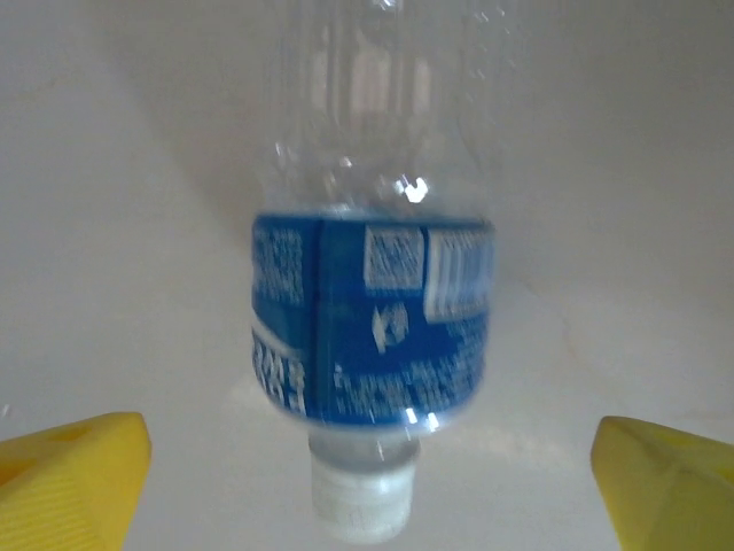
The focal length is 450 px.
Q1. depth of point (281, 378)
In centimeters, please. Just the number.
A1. 10.4

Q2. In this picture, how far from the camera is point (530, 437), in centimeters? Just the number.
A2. 15.4

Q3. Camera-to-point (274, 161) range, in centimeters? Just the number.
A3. 15.5

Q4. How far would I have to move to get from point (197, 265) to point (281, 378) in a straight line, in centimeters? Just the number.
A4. 8.1

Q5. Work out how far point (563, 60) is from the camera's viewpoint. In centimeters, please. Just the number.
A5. 13.3

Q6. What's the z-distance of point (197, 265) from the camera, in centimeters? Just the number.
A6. 16.8

